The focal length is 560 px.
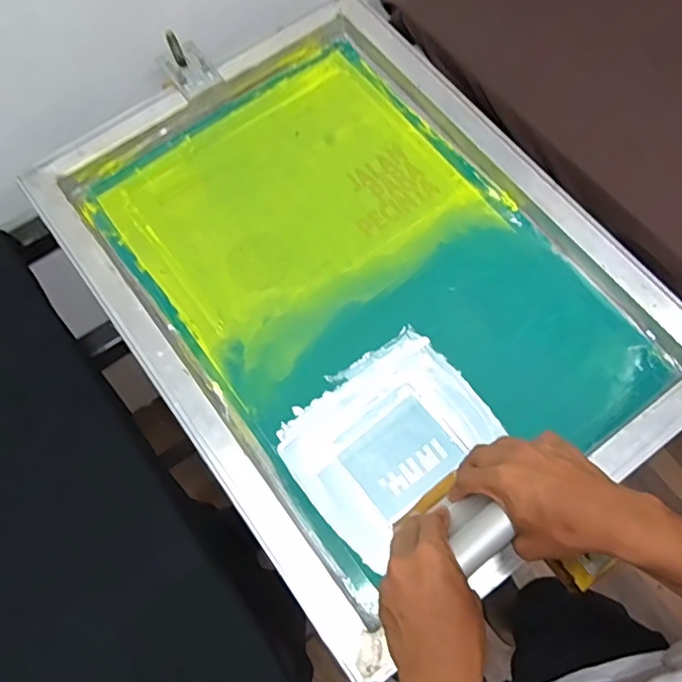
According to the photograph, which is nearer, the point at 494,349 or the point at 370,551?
the point at 370,551

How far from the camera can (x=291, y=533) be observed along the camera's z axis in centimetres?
49.1

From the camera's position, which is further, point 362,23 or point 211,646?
point 362,23

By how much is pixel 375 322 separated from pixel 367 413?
0.102 m

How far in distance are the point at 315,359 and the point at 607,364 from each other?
0.985 feet

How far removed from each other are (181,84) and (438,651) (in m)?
0.683

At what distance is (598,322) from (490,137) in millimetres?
242

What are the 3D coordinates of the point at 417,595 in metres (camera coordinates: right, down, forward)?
(0.051, 0.170, 0.350)

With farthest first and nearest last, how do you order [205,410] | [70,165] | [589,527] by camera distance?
1. [70,165]
2. [205,410]
3. [589,527]

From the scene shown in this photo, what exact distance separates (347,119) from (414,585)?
1.842ft

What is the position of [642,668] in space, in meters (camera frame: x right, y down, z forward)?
(0.286, 0.311, 0.470)

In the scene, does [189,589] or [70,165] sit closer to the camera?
[189,589]

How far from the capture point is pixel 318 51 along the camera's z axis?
76.0 cm

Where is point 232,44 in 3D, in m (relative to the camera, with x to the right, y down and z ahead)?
(-0.171, -0.478, 0.997)

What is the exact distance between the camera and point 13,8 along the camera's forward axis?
89.1 cm

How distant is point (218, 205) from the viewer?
684 mm

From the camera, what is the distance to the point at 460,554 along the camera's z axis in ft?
1.267

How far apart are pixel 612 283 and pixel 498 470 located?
0.280m

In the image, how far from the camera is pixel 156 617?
1.766 ft

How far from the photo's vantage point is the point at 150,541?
57.6 cm

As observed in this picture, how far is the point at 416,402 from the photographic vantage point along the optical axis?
1.806 ft

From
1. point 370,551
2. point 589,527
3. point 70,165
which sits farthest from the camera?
point 70,165

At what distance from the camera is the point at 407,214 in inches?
25.37
